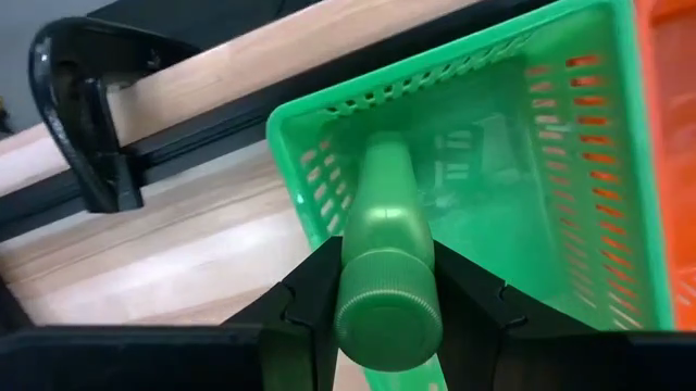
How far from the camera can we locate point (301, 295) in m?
0.069

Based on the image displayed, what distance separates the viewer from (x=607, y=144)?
122mm

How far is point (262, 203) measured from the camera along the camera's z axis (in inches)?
7.09

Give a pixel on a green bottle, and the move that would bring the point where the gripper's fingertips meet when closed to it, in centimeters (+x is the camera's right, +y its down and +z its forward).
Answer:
[383,235], offset (-0.2, -1.0, -2.5)

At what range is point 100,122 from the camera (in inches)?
5.62

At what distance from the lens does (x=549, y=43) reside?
12.6cm

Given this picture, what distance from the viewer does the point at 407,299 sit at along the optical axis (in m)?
0.069

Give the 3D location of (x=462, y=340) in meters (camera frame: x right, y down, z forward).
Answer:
(0.024, 0.030, 0.074)

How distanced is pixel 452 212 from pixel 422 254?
0.314ft

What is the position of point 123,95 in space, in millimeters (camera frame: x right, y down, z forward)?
(-107, -49, 164)

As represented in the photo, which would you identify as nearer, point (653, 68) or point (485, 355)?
point (485, 355)

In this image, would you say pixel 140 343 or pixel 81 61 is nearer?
pixel 140 343

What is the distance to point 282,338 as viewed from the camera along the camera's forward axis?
46mm

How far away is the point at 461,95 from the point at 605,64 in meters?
0.055

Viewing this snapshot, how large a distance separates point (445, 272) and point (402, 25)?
0.117 meters

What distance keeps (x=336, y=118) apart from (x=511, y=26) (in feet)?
0.254

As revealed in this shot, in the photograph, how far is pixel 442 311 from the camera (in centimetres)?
8.5

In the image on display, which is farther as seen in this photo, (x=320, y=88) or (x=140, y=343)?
(x=320, y=88)
